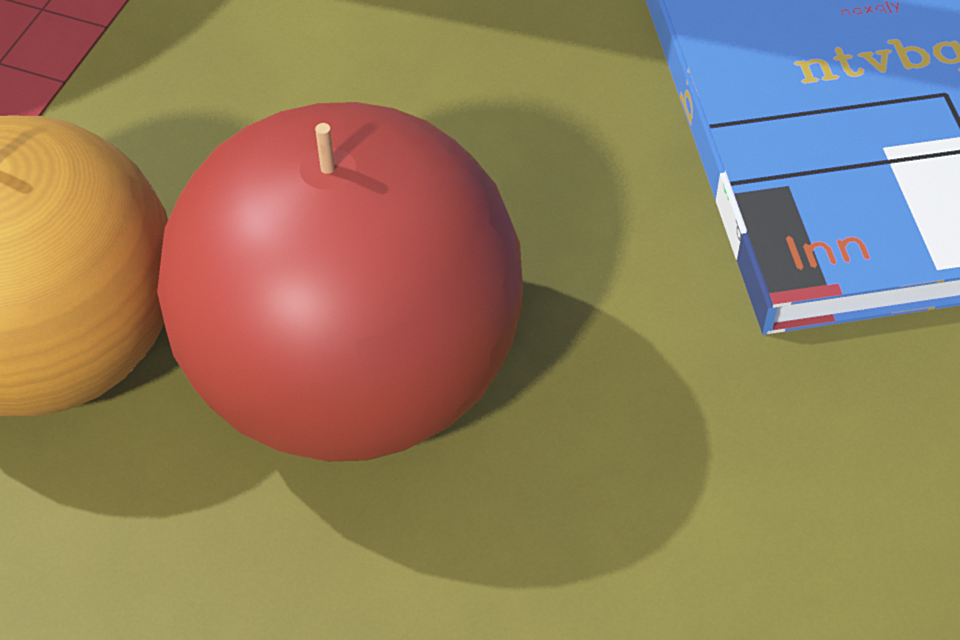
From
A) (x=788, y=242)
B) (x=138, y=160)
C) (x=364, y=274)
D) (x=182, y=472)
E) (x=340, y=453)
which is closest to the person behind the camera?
(x=364, y=274)

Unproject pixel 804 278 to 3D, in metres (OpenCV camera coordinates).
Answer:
(0.068, -0.009, 0.338)

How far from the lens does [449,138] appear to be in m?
0.304

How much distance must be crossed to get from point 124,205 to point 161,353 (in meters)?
0.046

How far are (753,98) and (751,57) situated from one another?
13 millimetres

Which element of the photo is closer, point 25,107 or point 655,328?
point 655,328

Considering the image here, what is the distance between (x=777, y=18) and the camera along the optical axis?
15.18 inches

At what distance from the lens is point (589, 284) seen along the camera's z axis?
1.149ft

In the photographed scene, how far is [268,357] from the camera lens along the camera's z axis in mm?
280

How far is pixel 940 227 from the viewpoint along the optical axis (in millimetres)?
345

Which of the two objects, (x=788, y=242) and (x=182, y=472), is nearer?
(x=182, y=472)

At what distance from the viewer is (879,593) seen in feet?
0.999

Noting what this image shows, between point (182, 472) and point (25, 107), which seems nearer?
point (182, 472)

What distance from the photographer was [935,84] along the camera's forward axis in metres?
0.371

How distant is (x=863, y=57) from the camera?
37.7 cm

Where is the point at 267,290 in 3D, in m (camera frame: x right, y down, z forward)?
(-0.037, -0.005, 0.278)

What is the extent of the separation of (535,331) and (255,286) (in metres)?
0.082

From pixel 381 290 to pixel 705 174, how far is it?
11.8cm

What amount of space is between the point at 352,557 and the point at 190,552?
0.032m

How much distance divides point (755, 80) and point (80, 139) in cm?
15.6

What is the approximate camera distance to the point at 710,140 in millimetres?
363

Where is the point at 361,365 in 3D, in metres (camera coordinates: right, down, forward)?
(-0.021, 0.008, 0.280)

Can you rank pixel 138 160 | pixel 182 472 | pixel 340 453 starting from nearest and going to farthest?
pixel 340 453, pixel 182 472, pixel 138 160
